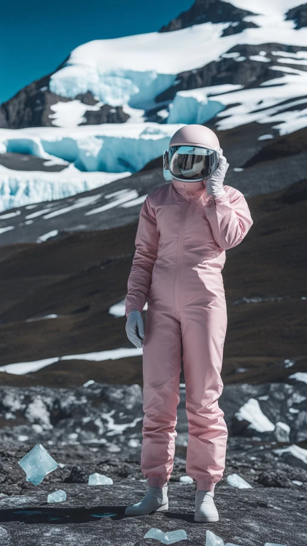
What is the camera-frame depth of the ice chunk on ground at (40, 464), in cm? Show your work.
Edge pixels: (26, 480), (52, 457)
Real size parallel to the image plane ≈ 25.9 cm
Apparent size = √((52 − 26)² + (480 − 457)²) = 35 px
Focal length ≈ 660 px
Depth = focal length × real size ÷ apparent size = 660 × 25.9 ÷ 35 = 488.4 cm
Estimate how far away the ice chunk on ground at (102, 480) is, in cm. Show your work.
Edge pixels: (87, 481), (112, 480)
Real size parallel to the image plane ≈ 23.5 cm
Apparent size = √((112 − 87)² + (481 − 480)²) = 25 px
Depth = focal length × real size ÷ apparent size = 660 × 23.5 ÷ 25 = 620.4 cm
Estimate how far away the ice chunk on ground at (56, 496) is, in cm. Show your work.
Edge pixels: (47, 498), (66, 495)
Real size parallel to the image plane ≈ 15.5 cm
Apparent size = √((66 − 47)² + (498 − 495)²) = 19 px
Depth = focal length × real size ÷ apparent size = 660 × 15.5 ÷ 19 = 538.4 cm
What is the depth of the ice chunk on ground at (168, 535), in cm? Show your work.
Edge pixels: (144, 536), (187, 538)
Real size parallel to the image plane ≈ 25.6 cm
Apparent size = √((187 − 144)² + (538 − 536)²) = 43 px
Depth = focal length × real size ÷ apparent size = 660 × 25.6 ÷ 43 = 392.9 cm
